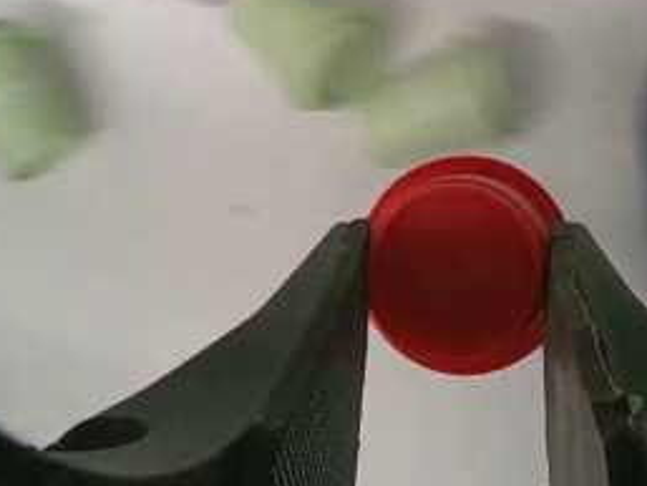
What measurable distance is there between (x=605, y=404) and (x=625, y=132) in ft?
0.763

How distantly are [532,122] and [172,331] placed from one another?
12.5 cm

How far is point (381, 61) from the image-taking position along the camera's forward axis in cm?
31.4

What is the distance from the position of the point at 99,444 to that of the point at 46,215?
25.6cm

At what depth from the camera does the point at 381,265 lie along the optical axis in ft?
0.434

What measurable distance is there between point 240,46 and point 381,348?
0.358 ft

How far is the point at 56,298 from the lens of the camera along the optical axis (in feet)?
1.023

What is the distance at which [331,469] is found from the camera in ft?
0.322

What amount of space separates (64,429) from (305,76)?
0.401ft

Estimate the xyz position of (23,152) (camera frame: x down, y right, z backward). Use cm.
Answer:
(-2.7, -8.6, -30.1)

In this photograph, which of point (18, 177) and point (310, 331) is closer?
point (310, 331)

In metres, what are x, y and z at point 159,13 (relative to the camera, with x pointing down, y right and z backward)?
(-0.076, -0.054, -0.332)

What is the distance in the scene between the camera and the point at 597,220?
292 millimetres

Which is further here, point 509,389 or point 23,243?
point 23,243

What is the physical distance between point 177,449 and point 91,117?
0.875 ft

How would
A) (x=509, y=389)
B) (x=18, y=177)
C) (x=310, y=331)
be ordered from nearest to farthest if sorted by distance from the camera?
(x=310, y=331), (x=509, y=389), (x=18, y=177)

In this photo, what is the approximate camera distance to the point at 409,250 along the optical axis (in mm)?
132

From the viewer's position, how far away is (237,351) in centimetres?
9.9

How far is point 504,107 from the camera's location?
11.02 inches

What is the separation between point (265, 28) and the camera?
29.6 centimetres

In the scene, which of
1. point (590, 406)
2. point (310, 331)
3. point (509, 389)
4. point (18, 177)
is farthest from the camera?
point (18, 177)

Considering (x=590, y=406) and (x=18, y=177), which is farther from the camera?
(x=18, y=177)

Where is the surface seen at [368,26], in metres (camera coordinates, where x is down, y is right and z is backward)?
(-0.065, 0.014, -0.294)
